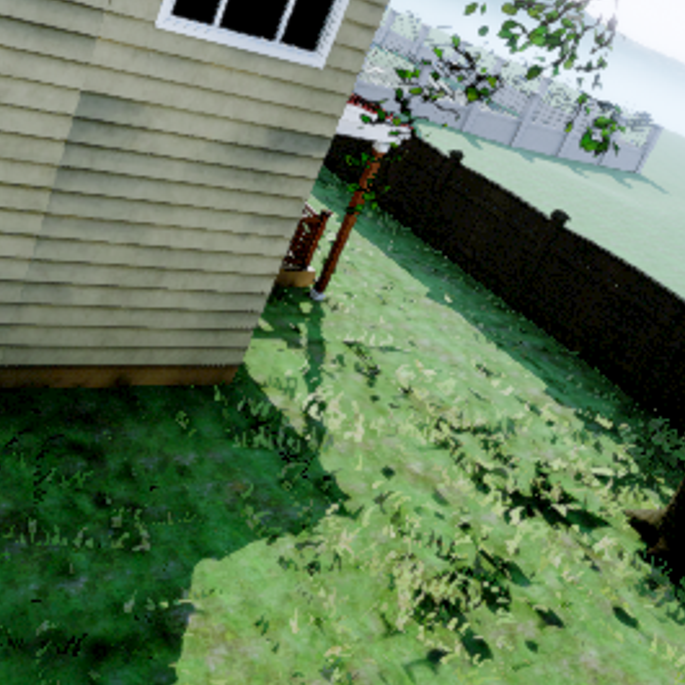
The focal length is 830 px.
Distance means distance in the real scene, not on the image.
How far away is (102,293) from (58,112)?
212 cm

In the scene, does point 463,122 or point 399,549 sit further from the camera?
point 463,122

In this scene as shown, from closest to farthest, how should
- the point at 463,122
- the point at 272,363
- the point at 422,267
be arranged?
the point at 272,363 → the point at 422,267 → the point at 463,122

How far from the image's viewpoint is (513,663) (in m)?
8.45

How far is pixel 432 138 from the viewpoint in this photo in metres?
29.9

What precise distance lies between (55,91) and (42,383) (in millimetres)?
3281

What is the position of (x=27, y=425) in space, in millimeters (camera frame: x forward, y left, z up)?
(8059, 3115, -789)

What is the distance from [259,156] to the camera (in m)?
8.45

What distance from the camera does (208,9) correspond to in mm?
7148

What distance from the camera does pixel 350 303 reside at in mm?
13905

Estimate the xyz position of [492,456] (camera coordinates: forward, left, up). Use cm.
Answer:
(1152, -181, -131)

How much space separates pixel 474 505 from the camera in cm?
1036

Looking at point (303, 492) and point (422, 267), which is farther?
point (422, 267)

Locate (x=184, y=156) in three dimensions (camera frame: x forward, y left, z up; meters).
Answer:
(7.90, 1.56, 1.85)

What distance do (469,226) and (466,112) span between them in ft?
61.0

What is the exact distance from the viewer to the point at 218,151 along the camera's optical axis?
26.6ft

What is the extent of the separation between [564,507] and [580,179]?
84.5 feet

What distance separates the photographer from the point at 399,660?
25.6 ft

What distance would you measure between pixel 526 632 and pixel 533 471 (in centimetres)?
305

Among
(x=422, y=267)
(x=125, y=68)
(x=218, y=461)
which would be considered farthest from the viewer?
(x=422, y=267)

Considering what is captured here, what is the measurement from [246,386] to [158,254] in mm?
2506

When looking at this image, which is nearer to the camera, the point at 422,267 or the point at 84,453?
the point at 84,453

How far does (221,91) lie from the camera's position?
772 cm
